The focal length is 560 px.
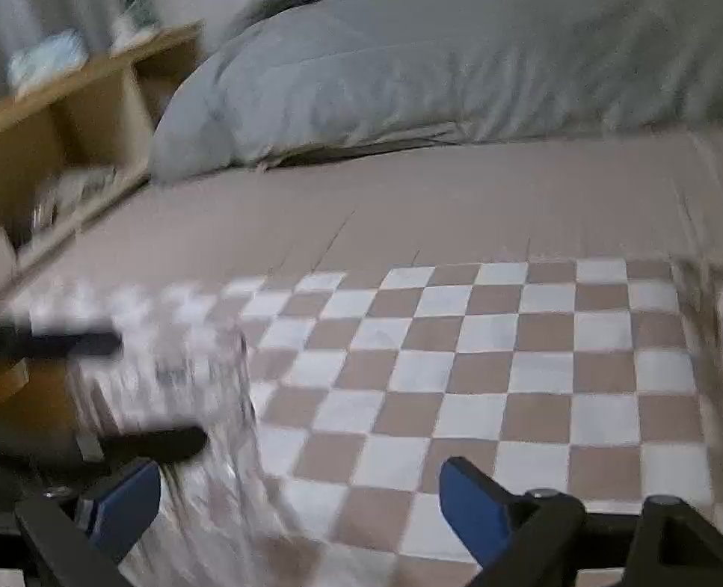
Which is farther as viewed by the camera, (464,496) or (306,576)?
(306,576)

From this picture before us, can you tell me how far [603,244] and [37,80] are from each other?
1162 millimetres

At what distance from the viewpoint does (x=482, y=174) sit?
81.8 cm

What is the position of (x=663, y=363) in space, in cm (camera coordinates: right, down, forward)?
(18.6, 3.9, 30.4)

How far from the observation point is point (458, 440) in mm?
301

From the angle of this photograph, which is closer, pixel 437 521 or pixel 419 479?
pixel 437 521

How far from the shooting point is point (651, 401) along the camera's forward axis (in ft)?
0.928

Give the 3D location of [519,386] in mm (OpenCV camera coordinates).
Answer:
(96, 55, 325)

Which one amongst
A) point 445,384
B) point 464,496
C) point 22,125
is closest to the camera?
point 464,496

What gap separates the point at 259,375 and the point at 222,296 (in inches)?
5.50

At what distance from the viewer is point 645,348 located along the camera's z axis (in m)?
0.319

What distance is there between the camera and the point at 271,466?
1.050 ft

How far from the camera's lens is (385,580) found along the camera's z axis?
238 mm

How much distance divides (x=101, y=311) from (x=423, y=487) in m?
0.429

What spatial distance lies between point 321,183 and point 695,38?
730 millimetres

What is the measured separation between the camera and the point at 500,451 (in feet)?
0.945

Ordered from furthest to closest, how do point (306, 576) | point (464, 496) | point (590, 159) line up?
1. point (590, 159)
2. point (306, 576)
3. point (464, 496)

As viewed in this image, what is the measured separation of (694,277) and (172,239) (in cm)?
75.8

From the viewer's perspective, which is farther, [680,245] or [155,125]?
[155,125]

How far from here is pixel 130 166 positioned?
122.2 centimetres

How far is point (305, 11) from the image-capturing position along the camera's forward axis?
1.098m

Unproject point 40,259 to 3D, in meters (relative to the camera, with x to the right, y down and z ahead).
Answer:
(-0.589, -0.071, 0.909)

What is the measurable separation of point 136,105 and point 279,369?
102.9 centimetres
